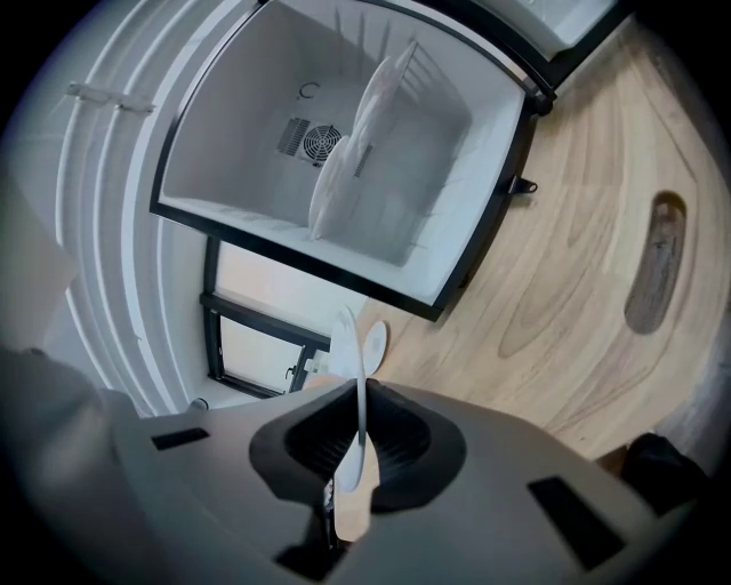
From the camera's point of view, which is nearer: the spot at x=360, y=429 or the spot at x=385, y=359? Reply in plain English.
Comparing how far the spot at x=360, y=429 and the spot at x=385, y=359 are from the camera, the nearer is the spot at x=360, y=429.
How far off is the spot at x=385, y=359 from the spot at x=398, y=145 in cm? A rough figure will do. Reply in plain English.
The actual distance between the spot at x=398, y=145 and the spot at x=385, y=359 is close to 48 centimetres.
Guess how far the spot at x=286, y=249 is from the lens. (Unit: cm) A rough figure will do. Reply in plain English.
Seen from the camera, the spot at x=286, y=249 lies at a depth of 18 centimetres.
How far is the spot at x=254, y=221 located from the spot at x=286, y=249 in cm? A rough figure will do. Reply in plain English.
The actual distance between the spot at x=254, y=221 and the spot at x=286, y=249 is close to 7 centimetres.
